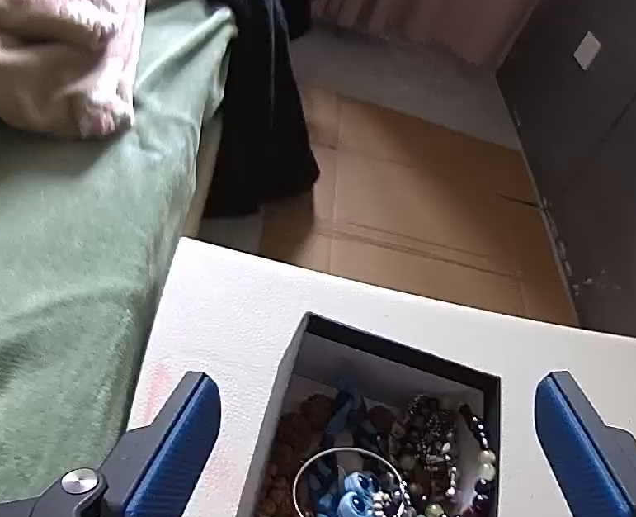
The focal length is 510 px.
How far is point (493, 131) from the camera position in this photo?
4.445 ft

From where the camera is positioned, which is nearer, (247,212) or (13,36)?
(13,36)

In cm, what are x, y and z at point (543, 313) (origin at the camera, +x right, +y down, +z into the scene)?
(45.7, 11.6, 96.3)

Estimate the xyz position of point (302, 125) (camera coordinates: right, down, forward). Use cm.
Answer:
(-2.8, -21.4, 80.6)

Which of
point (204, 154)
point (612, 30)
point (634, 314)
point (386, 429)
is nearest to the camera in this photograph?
point (386, 429)

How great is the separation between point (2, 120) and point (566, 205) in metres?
1.138

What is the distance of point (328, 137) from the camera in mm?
1124

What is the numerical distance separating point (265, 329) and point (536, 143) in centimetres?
123.0

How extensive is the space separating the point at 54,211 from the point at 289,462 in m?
0.204

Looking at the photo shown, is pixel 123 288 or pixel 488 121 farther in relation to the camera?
pixel 488 121

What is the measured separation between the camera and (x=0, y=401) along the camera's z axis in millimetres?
210

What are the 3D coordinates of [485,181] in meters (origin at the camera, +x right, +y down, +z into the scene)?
(0.410, -0.190, 1.194)

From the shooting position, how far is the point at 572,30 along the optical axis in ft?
3.845

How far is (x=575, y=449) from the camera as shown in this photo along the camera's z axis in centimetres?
8.7

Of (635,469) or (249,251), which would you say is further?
(249,251)

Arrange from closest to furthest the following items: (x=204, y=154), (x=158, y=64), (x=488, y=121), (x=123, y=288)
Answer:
(x=123, y=288), (x=158, y=64), (x=204, y=154), (x=488, y=121)

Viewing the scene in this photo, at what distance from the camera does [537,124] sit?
4.222ft

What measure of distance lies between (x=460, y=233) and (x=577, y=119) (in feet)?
1.460

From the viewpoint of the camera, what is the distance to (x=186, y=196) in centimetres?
39.4

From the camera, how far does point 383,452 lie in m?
0.228

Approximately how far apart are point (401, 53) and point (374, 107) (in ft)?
1.176

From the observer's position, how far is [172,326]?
0.261m

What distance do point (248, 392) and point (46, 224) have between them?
0.521ft
